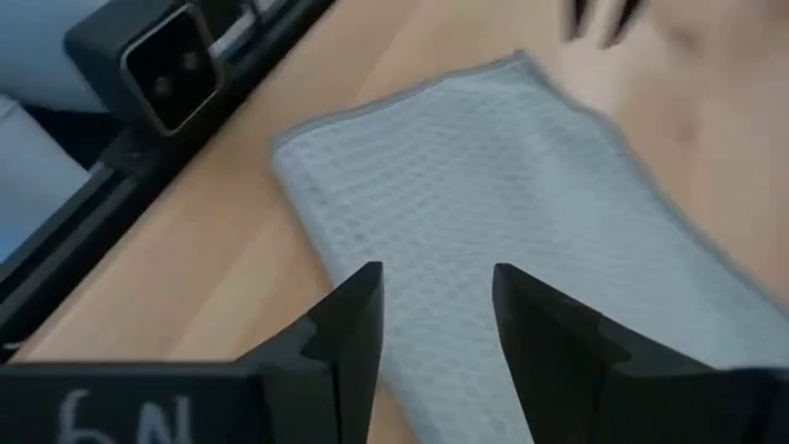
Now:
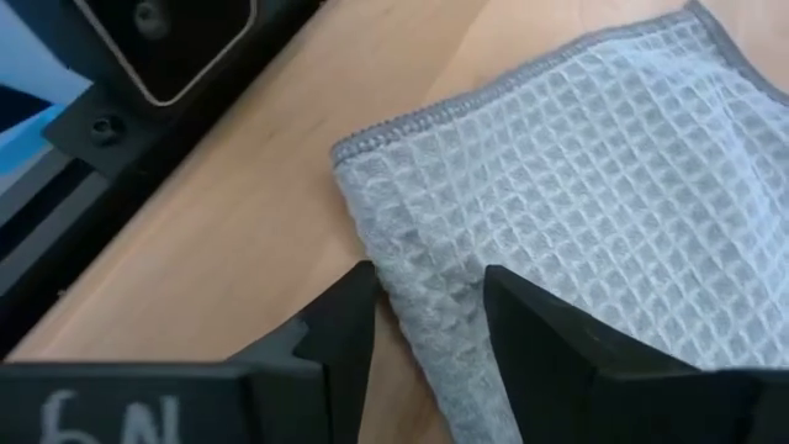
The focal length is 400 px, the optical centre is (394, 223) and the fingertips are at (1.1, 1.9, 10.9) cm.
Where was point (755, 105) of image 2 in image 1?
[557, 115]
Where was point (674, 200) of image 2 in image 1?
[500, 179]
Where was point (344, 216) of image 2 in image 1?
[280, 198]
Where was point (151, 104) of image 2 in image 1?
[161, 135]
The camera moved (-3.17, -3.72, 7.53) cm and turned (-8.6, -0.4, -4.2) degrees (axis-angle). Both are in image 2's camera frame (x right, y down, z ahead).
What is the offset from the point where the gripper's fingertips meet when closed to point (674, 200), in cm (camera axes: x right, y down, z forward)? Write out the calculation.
In image 1: (500, 179)
Lens distortion: small
With the camera's turn undone = (500, 179) rotated by (8.6, 0.4, 4.2) degrees = (511, 125)
Shift in x = 511 − 674 = -163 px
Pixels from centre = 511 − 394 = 117 px
Depth = (focal length × move right − pixels from centre × move ahead) ÷ shift = (400 × (-3.17) − 117 × 7.53) ÷ (-163) = (-1268 − 881.01) ÷ (-163) = -2149.01 ÷ (-163) = 13.2 cm
Right of the camera ≈ 9.4 cm
Down from the camera ≈ -0.8 cm
Offset = (right, down, depth) − fingertips = (9.4, -0.8, 13.2) − (1.1, 1.9, 10.9) = (8.3, -2.7, 2.3) cm
Would closing now pinch that exact spot? no
